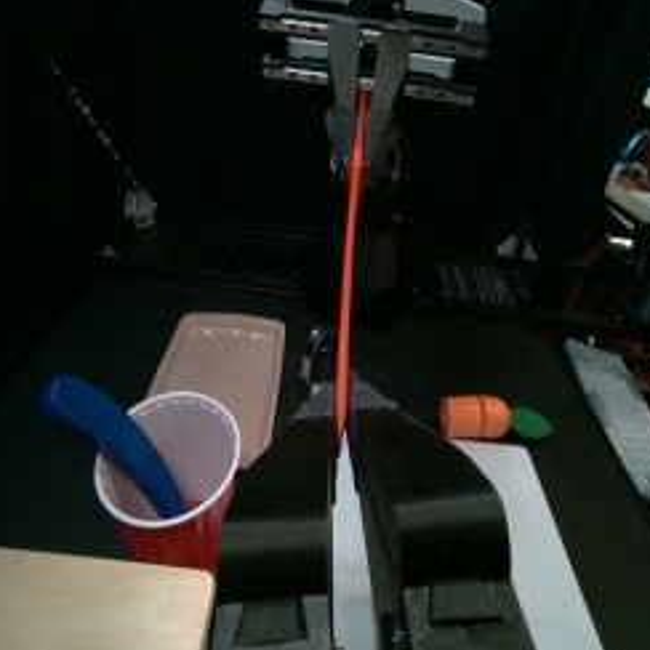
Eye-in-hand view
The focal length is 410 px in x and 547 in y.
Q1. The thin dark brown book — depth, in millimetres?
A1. no thin dark brown book visible

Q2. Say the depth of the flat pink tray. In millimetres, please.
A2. about 571 mm

